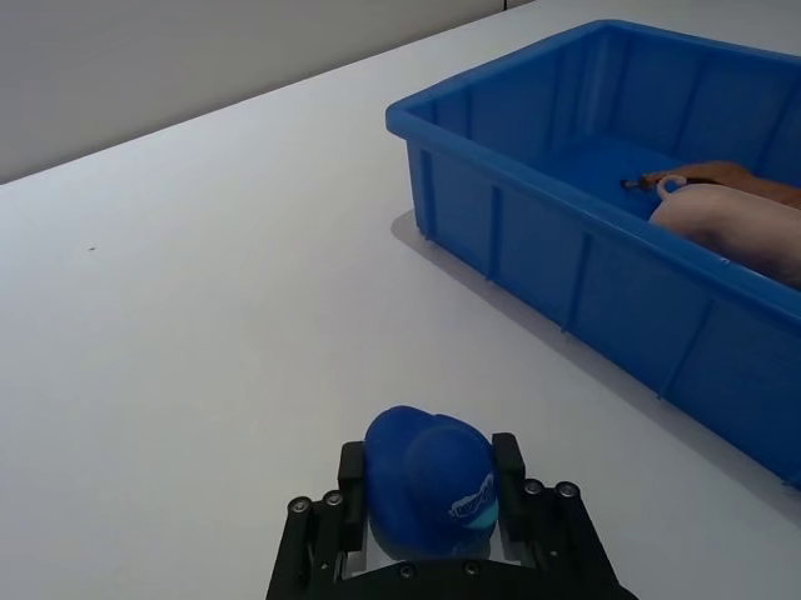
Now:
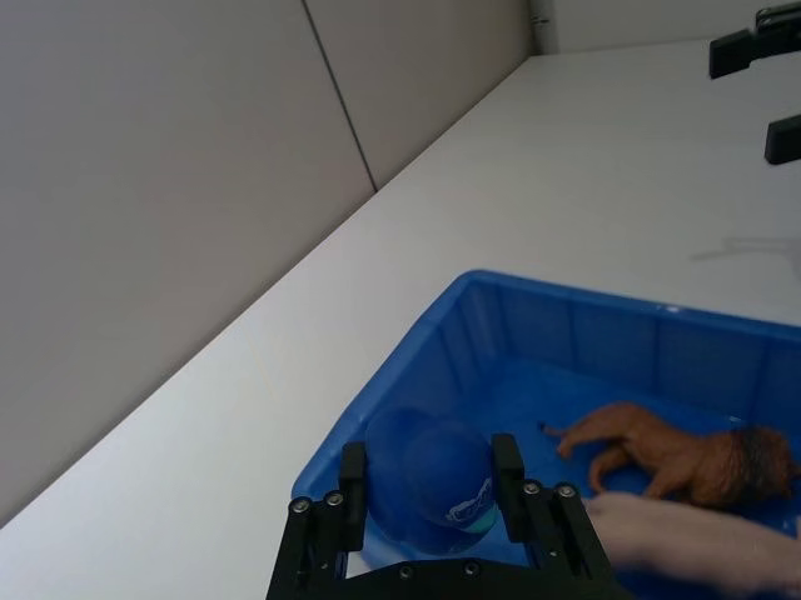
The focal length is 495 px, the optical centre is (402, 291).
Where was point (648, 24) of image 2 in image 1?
out of view
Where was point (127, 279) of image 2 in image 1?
out of view
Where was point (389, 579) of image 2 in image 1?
on the gripper
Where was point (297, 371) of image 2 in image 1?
[388, 113]
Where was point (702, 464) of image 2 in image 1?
[796, 193]
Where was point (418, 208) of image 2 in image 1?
[544, 34]
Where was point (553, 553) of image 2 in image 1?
on the gripper
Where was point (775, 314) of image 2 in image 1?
out of view
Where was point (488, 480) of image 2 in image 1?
on the gripper
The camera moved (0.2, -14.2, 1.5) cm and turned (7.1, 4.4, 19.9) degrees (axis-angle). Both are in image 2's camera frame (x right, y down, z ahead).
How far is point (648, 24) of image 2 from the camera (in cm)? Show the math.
Match in image 1: out of view, so can't triangulate
Depth ≈ 69.4 cm
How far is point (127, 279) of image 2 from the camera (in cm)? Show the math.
Match in image 1: out of view, so can't triangulate
Depth ≈ 38.6 cm
